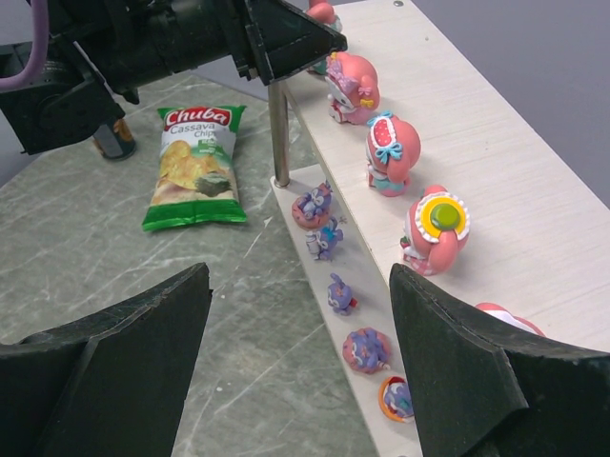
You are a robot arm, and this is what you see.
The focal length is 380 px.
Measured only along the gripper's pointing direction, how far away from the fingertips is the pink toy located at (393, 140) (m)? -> 0.130
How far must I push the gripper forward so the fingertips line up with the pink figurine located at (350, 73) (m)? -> 0.203
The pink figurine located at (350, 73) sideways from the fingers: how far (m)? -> right: 0.034
